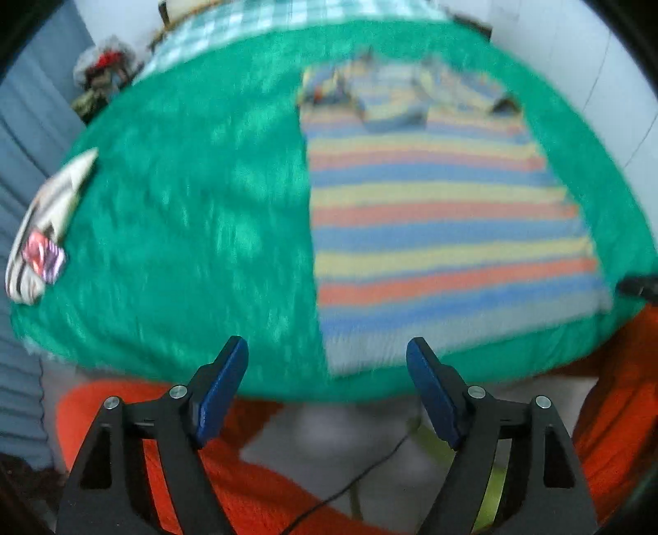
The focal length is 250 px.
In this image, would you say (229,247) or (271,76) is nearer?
(229,247)

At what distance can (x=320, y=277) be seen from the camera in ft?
0.756

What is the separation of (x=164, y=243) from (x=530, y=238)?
1.447 feet

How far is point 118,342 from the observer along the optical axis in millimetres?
215

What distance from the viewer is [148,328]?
21.8 cm

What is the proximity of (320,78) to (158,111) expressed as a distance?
1.395ft

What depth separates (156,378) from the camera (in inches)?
8.23

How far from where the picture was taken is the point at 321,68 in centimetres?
40.1

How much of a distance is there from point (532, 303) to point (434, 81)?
0.430m

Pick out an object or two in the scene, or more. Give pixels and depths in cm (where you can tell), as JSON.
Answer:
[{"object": "small striped knit sweater", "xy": [444, 230], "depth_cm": 23.8}, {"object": "green fleece cover", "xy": [185, 230], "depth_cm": 27.0}, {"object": "checked cloth", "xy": [255, 20]}]

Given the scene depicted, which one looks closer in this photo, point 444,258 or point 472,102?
point 444,258

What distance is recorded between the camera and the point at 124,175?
1.137 feet

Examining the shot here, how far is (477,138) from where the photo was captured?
0.287 m

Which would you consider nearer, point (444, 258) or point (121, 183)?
point (444, 258)

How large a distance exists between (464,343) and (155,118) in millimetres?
730

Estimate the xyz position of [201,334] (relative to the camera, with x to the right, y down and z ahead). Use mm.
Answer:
(-118, 62, 214)

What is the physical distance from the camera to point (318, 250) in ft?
0.791

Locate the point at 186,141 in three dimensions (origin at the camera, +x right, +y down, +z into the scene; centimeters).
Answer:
(-24.3, -22.3, 34.9)
